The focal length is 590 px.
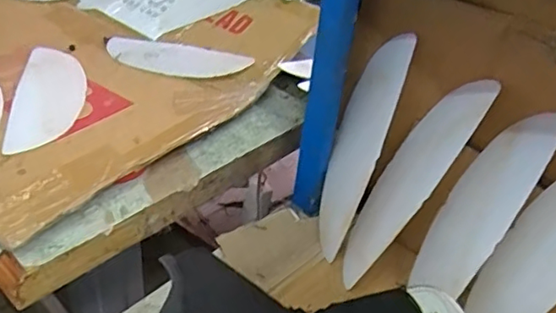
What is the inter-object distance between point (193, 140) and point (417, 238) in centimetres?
25.0

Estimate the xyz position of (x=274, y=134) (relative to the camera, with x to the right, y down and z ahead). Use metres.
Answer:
(-0.004, -0.024, 0.649)

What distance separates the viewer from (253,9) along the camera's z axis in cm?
77.5

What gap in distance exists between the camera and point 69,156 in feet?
1.858

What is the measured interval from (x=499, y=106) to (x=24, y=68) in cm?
53.5

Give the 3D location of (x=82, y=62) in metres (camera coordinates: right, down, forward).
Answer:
(-0.240, -0.116, 0.718)

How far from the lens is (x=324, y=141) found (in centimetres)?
59.5

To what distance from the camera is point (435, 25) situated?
517 mm

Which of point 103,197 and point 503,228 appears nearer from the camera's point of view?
point 503,228

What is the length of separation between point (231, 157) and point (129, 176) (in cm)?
10.9

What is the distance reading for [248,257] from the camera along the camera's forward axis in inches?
22.60

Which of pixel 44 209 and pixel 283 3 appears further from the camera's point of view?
pixel 283 3

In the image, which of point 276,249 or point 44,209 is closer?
point 44,209

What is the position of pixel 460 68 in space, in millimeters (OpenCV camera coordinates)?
(162, -78, 519)

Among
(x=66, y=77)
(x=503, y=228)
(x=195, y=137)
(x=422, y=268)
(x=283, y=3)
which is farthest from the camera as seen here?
(x=283, y=3)

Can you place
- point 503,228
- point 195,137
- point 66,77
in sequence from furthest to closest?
point 66,77 > point 195,137 > point 503,228

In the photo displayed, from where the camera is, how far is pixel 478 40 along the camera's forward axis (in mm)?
496

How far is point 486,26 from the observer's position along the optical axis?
1.599ft

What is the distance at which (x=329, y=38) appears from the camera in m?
0.526

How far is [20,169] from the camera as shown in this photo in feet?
1.782

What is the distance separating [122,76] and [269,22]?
20.4cm

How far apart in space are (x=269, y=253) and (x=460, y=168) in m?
0.202

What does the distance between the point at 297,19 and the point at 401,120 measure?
0.845 ft
